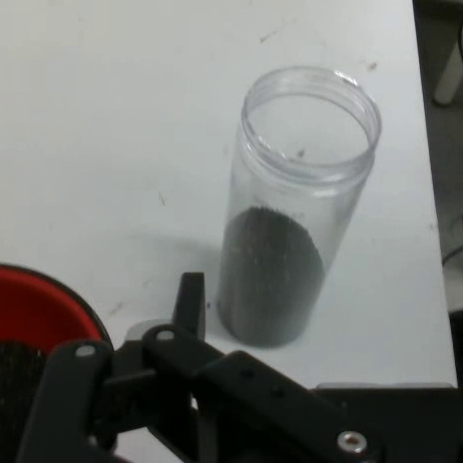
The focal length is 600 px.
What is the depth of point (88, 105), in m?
0.500
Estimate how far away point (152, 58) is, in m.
0.540
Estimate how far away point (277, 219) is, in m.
0.280
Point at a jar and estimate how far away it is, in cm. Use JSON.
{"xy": [311, 124], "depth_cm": 29.5}
